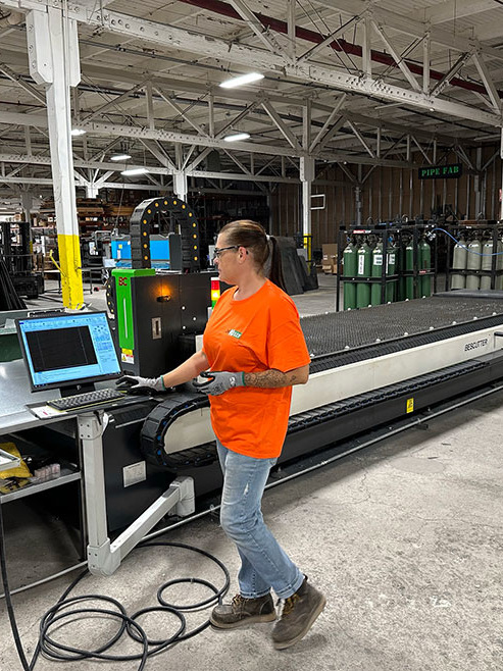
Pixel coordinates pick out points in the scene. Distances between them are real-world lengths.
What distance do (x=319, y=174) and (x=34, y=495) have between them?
20.0m

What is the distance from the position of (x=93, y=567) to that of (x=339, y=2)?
27.1 ft

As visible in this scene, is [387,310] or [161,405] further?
[387,310]

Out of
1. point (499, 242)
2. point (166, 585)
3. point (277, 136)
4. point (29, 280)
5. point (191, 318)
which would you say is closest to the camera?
point (166, 585)

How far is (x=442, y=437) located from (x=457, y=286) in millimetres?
6012

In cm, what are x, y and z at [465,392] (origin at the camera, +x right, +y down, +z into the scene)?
(206, 55, 562)

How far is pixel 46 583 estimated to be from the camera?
2688mm

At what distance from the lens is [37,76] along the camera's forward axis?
6.12 metres

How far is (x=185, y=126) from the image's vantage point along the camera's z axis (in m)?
17.4

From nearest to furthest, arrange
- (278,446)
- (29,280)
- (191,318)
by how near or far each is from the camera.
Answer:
(278,446) → (191,318) → (29,280)

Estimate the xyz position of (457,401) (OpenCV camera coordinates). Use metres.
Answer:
(1.90, 0.61, 5.37)

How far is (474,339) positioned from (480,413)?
716mm

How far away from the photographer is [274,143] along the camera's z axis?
2045 centimetres

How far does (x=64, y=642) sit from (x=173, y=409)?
1.06 metres

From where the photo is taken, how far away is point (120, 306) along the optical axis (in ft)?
10.6

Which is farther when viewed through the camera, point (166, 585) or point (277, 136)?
point (277, 136)

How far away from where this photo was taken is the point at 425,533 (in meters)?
3.08

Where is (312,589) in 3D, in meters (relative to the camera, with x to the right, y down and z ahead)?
(0.24, 1.00, 2.29)

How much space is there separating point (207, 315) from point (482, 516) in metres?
1.93

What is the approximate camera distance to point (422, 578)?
8.79 feet

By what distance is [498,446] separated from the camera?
438 cm

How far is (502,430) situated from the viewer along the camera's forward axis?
4730 millimetres
